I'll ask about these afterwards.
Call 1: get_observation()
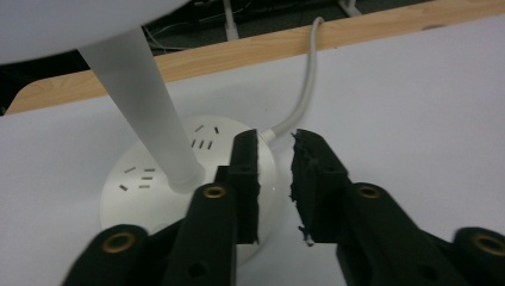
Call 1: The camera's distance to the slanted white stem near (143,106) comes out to eleven centimetres.
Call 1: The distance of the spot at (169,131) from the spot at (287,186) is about ten centimetres.
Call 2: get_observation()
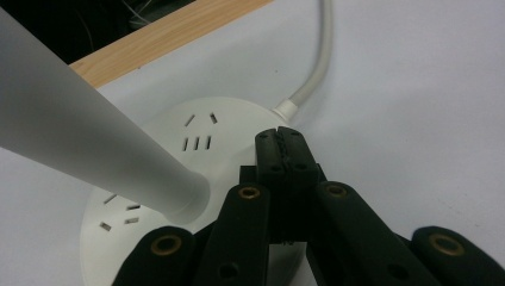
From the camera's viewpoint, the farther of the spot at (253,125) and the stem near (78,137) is the spot at (253,125).
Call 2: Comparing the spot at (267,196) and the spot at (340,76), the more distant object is the spot at (340,76).
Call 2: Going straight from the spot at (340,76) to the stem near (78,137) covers fifteen centimetres.
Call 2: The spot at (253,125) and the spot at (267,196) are six centimetres apart.
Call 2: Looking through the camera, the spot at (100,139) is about seven centimetres away.
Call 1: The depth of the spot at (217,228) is six centimetres.
